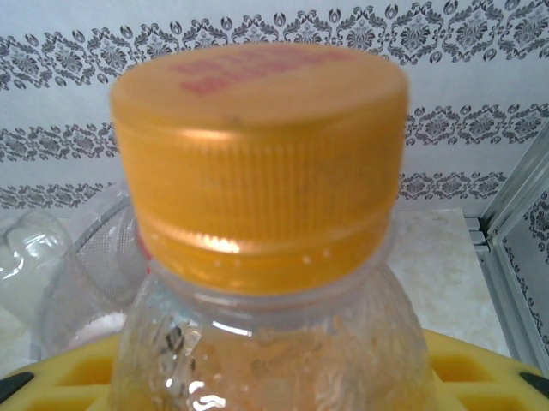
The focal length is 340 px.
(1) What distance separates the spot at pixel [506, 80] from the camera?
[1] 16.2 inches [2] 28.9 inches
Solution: [1] 16.2 inches
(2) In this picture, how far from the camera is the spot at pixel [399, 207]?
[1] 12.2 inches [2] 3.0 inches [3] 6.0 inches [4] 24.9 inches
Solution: [4] 24.9 inches
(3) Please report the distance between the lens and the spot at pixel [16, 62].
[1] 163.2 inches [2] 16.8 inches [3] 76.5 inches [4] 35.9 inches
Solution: [2] 16.8 inches
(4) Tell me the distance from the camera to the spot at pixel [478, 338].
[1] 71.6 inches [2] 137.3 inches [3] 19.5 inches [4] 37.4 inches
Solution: [3] 19.5 inches
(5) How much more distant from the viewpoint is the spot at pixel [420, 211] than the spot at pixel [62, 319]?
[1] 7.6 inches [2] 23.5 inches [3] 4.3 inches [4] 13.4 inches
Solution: [4] 13.4 inches
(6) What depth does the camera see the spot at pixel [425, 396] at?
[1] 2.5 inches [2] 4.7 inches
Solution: [1] 2.5 inches
